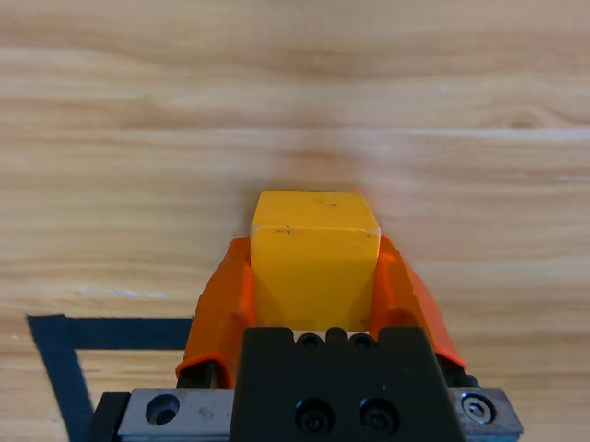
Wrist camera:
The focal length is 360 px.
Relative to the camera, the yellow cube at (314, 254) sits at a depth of 115 mm.
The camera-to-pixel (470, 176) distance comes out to 142 mm.
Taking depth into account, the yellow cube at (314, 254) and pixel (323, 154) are 46 mm apart.
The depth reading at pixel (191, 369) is 86 mm.
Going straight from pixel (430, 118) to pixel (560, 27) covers 50 mm.
